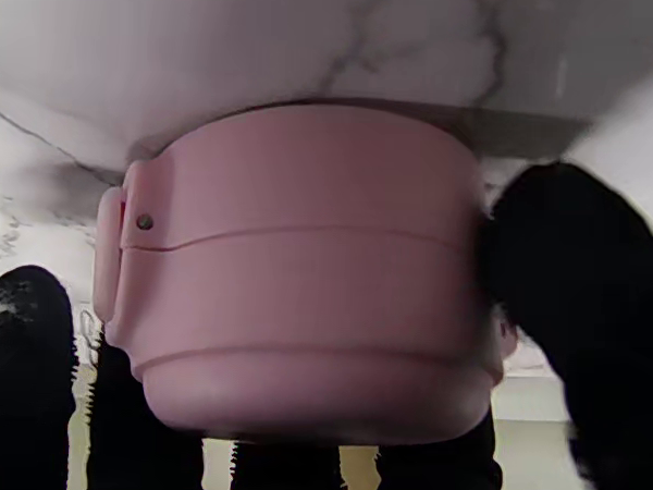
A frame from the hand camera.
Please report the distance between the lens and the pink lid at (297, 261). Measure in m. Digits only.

0.078

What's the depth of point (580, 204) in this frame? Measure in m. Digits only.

0.078

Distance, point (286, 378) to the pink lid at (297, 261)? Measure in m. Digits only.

0.015

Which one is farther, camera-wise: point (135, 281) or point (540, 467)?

point (540, 467)

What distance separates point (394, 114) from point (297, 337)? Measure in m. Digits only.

0.035

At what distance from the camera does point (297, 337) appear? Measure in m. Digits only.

0.076

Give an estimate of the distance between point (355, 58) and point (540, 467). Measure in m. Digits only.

0.667

